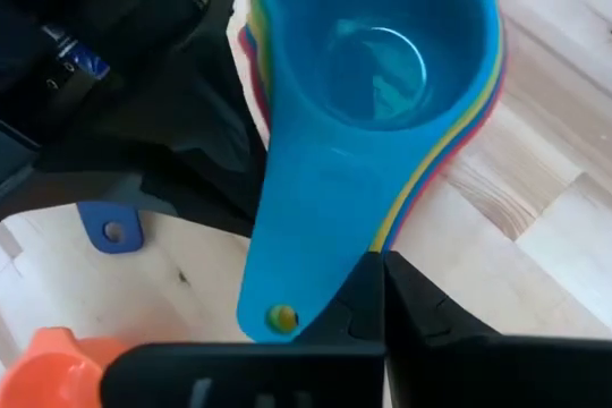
Before approaching the stacked handles located at (x=365, y=245), how far must I move horizontally and vertically to be lined up? In inches, please.
0.1 inches to the left; 0.3 inches up.
camera to the stacked handles located at (x=365, y=245) distance pls
(1) 7.5 inches
(2) 13.2 inches
(3) 4.2 inches
(4) 2.4 inches
(3)
